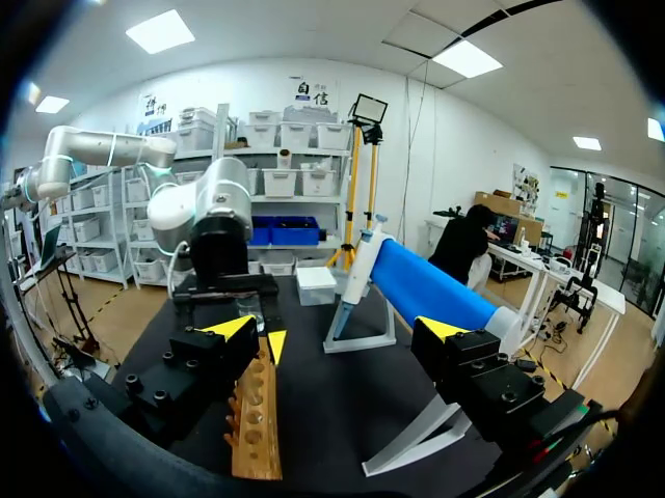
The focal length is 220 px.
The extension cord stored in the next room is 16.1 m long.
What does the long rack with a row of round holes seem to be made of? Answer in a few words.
Light brown wood
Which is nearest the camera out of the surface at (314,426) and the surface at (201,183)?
the surface at (314,426)
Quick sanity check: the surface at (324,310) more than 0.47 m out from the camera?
yes
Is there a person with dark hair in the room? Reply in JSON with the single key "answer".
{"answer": "yes"}
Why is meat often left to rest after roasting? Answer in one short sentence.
Resting helps the meat hold on to its juices when it is cut.
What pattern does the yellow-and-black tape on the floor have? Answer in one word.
Striped
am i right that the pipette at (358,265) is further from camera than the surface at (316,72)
no
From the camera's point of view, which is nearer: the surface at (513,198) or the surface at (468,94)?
the surface at (468,94)
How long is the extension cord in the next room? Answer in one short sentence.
The extension cord is 16.1 m long.
